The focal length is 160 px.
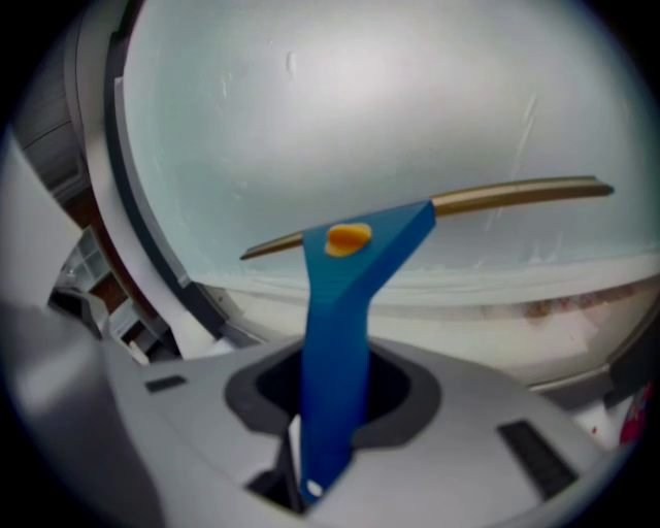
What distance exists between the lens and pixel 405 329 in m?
0.450

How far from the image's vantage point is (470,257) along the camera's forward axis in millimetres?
91

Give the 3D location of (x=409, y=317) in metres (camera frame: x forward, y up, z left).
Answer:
(0.472, -0.191, -0.259)

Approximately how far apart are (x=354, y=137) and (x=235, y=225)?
18.0 cm

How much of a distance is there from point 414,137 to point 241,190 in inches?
6.47

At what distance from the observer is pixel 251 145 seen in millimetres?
111

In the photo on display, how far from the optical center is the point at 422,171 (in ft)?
0.257

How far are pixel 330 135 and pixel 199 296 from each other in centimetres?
96.2

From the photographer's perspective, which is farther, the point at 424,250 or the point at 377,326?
the point at 377,326

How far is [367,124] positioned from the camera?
0.245 feet

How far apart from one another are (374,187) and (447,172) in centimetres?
4.6

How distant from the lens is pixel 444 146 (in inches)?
2.55

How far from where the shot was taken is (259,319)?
0.701 meters

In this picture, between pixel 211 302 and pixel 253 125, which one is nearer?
pixel 253 125

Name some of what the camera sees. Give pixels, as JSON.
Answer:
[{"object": "blade", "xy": [496, 196]}, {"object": "blue handle", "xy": [335, 351]}]

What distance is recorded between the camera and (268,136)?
10.1 cm

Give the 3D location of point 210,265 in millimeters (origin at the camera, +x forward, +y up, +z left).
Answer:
(330, -13, 307)
